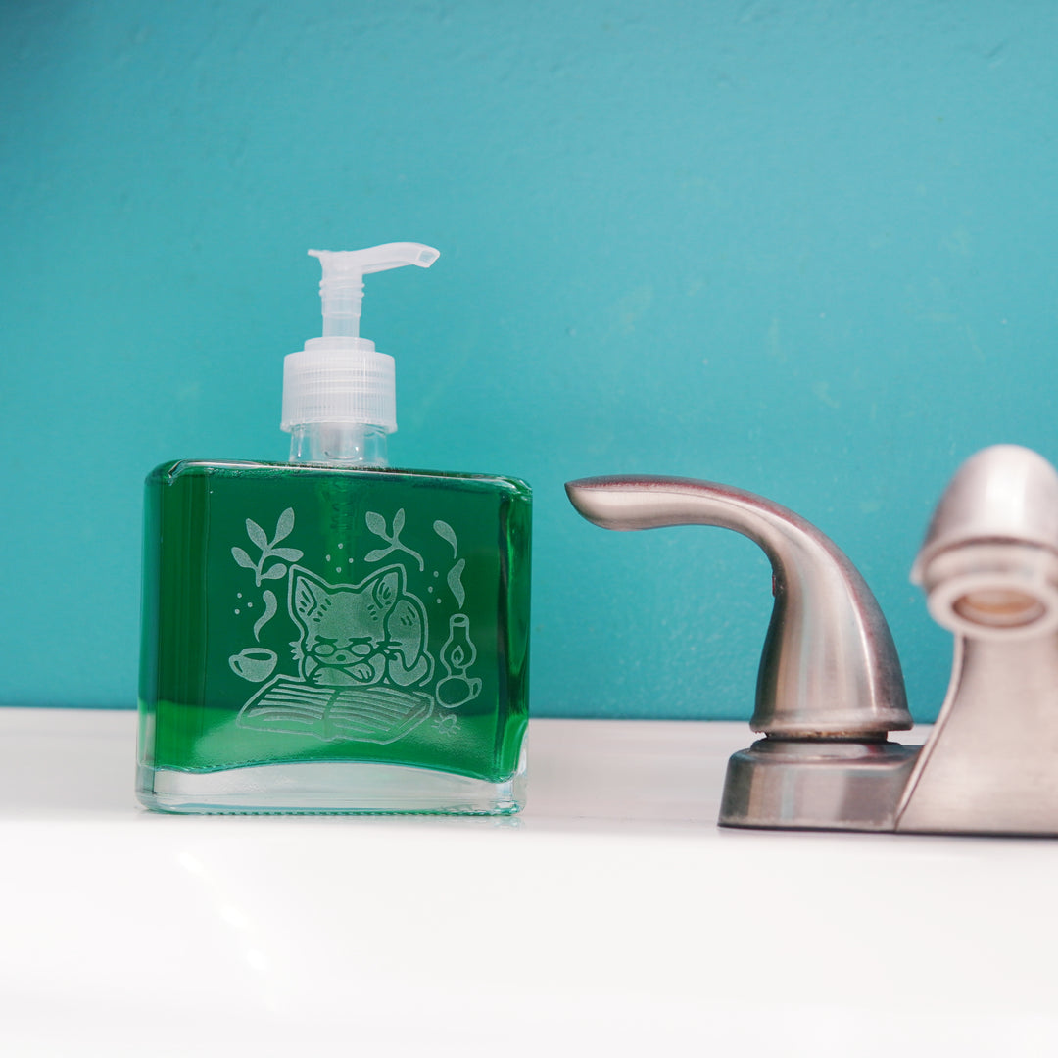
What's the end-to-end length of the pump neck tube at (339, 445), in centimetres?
Looks like 3 cm.
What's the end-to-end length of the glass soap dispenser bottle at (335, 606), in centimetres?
Looks like 15 cm.
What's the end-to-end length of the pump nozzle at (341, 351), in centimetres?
Looks like 5 cm.
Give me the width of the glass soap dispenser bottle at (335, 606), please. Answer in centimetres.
Best guess: 10 cm.
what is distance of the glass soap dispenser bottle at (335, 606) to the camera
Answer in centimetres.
45 cm or so.
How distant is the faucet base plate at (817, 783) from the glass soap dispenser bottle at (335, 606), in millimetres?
Approximately 135 mm.
